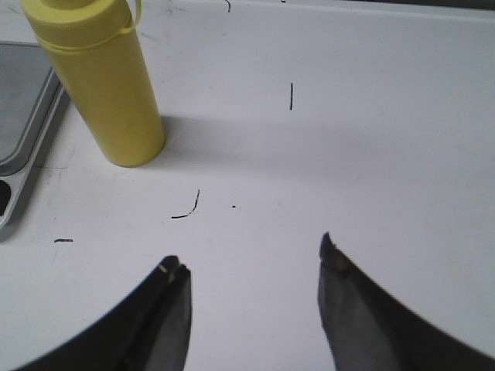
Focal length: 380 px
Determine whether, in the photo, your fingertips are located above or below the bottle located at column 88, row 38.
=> In the photo, the fingertips are below the bottle located at column 88, row 38.
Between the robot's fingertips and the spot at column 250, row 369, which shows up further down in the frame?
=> In the frame, the spot at column 250, row 369 appears further down.
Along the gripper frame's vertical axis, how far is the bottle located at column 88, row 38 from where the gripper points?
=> The TCP, moving up or down in the gripper's frame to center on the bottle located at column 88, row 38, needs to go 68mm up.
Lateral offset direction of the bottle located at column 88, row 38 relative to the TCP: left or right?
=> To reach the bottle located at column 88, row 38, the hand has to go left.
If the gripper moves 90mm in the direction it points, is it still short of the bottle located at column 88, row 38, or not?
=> Yes.
